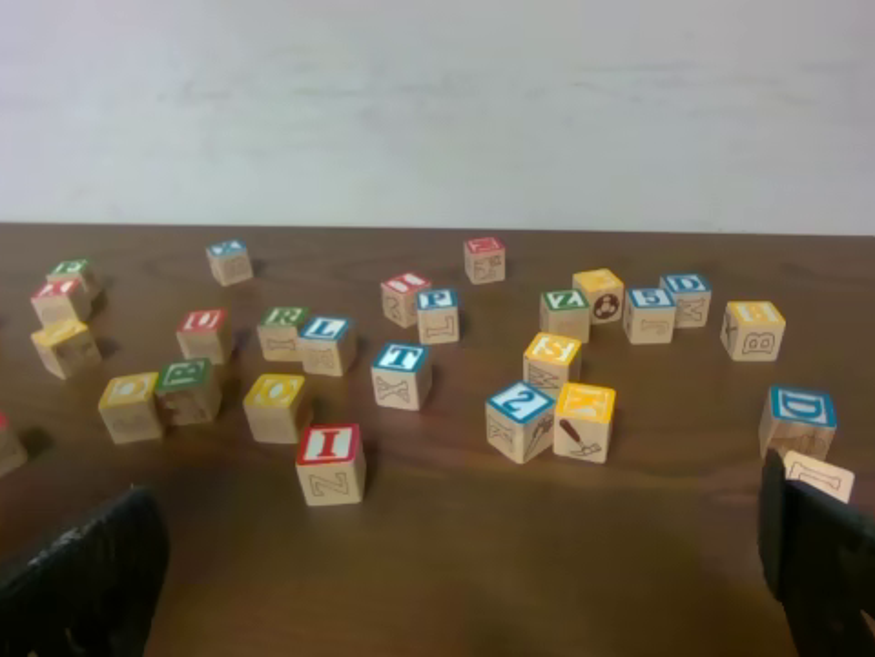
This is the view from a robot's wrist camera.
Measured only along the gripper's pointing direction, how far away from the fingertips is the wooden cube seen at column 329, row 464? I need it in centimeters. 17.1 cm
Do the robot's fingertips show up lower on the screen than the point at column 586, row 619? no
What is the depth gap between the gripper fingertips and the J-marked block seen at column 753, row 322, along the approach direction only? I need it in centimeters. 29.5 cm
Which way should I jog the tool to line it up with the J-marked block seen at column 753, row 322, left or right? right
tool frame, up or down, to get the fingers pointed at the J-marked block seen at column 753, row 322 down
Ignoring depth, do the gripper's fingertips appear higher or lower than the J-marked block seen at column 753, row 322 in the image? lower
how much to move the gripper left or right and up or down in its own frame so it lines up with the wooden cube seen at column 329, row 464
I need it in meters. 0.067 m left, 0.117 m down
